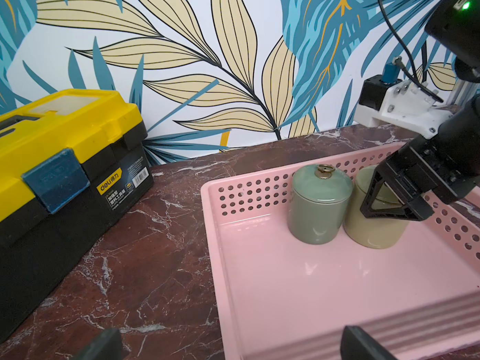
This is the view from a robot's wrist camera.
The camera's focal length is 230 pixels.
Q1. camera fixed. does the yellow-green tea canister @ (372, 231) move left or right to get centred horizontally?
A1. left

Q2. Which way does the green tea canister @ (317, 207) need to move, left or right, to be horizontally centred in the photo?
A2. left

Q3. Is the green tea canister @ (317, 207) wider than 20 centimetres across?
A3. nope

